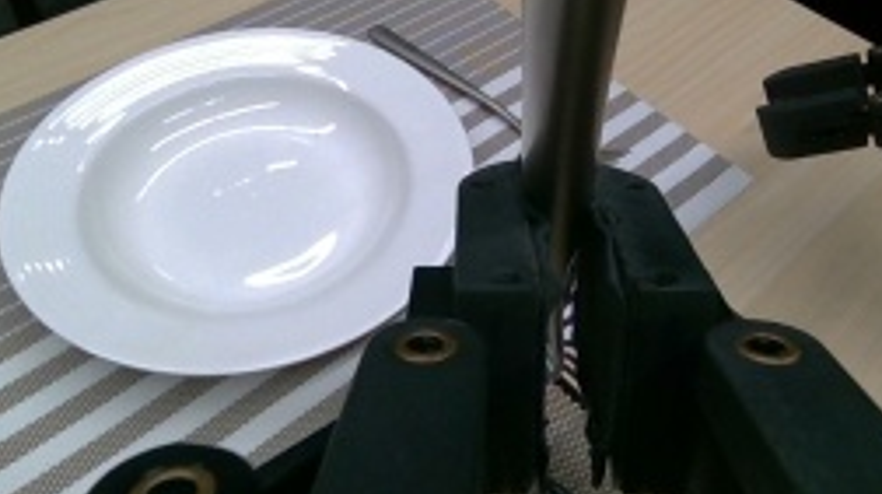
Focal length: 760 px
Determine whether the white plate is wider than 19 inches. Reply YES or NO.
NO
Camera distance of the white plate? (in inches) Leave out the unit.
14.6
